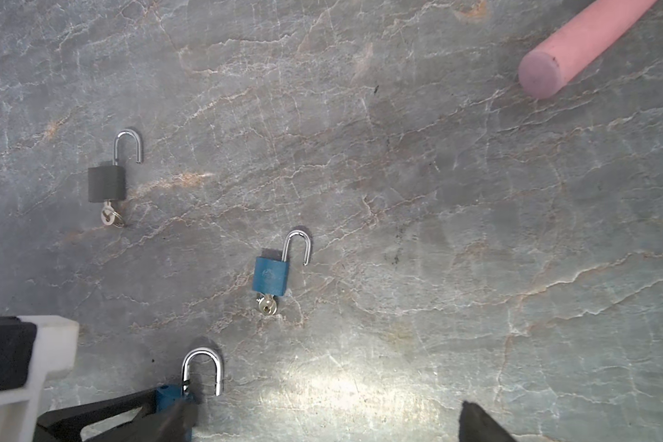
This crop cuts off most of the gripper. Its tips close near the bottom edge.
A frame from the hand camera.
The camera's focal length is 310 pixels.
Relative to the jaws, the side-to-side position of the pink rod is 15 cm to the right.
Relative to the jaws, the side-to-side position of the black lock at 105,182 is 19 cm to the left.
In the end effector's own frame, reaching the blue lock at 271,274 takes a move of 3 cm to the left, 4 cm down and 14 cm forward.
